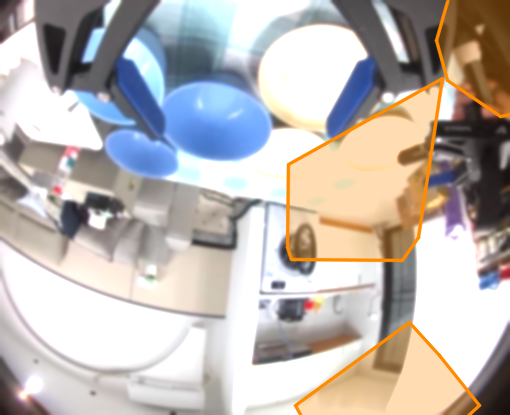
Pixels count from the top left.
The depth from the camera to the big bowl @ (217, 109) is 0.32 metres.
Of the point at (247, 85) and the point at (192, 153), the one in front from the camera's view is the point at (247, 85).
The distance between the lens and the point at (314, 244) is 1.81 metres.
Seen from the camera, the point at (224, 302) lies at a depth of 1.88 metres.
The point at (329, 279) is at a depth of 1.86 metres.
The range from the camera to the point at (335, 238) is 2.12 metres.
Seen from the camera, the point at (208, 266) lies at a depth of 1.98 metres.
